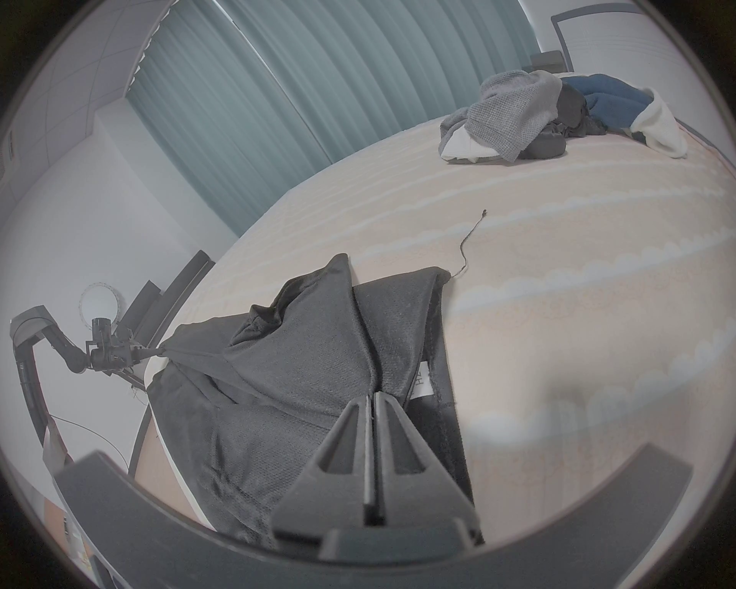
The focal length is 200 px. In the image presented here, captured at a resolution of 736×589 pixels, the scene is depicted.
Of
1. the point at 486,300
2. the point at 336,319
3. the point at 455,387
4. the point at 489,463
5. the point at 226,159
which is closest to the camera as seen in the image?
the point at 489,463

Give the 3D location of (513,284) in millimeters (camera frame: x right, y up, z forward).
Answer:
(93, 6, 109)

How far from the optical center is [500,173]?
0.635 feet

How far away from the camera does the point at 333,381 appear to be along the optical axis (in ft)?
0.358

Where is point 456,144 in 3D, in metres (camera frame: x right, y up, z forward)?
(0.135, 0.226, 0.241)

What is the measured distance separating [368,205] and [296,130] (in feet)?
5.139

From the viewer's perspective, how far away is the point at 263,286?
30.4cm

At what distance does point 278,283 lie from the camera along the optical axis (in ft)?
0.911

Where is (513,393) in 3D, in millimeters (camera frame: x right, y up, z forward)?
(69, -47, 75)

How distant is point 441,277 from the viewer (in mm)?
130

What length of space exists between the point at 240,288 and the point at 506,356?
0.449 m

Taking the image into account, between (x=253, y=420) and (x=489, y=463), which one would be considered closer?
(x=489, y=463)

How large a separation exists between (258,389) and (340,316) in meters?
0.087

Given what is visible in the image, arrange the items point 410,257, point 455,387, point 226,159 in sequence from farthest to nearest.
point 226,159 > point 410,257 > point 455,387

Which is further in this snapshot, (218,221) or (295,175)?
(218,221)

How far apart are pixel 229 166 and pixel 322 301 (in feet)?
7.448

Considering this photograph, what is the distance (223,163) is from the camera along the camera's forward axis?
57.85 inches

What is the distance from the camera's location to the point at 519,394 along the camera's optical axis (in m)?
0.073

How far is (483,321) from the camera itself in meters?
0.106

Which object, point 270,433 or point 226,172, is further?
point 226,172

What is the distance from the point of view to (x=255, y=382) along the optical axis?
136 millimetres

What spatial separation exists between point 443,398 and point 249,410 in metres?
0.143

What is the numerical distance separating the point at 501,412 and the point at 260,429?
14.6 centimetres
